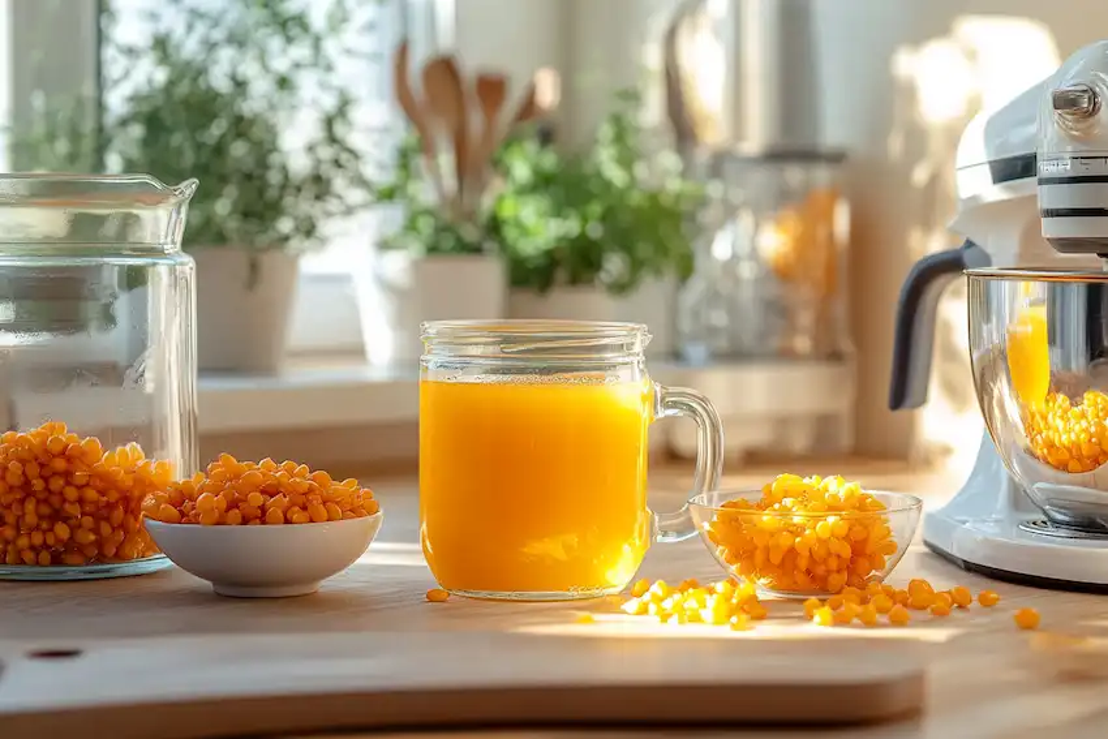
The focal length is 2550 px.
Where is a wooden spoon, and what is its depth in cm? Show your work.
Location: (416, 117)
Endpoints: (396, 47), (443, 201)
Size in the image = sqrt((443 - 396)^2 + (201 - 47)^2) = 161 px
Physical size: about 12.1 cm
Distance from the camera = focal length * physical size / size in the image = 2550 * 12.1 / 161 = 191.6 cm
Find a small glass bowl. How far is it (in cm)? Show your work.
Location: (811, 535)
Endpoints: (701, 537), (907, 545)
Size in the image = sqrt((907 - 701)^2 + (545 - 537)^2) = 206 px
Physical size: about 9.3 cm
Distance from the camera = focal length * physical size / size in the image = 2550 * 9.3 / 206 = 115.1 cm
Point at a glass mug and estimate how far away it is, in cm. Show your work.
Location: (545, 456)
Endpoints: (537, 600), (550, 321)
Size in the image = sqrt((550 - 537)^2 + (600 - 321)^2) = 279 px
Physical size: about 12.4 cm
Distance from the camera = focal length * physical size / size in the image = 2550 * 12.4 / 279 = 113.3 cm
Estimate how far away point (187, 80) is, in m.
1.77
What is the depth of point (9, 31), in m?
1.82
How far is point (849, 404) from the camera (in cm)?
200.7
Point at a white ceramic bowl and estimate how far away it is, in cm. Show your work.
Location: (266, 553)
Endpoints: (167, 555), (368, 548)
Size in the image = sqrt((368 - 167)^2 + (555 - 548)^2) = 201 px
Physical size: about 8.9 cm
Distance from the camera = focal length * physical size / size in the image = 2550 * 8.9 / 201 = 112.9 cm
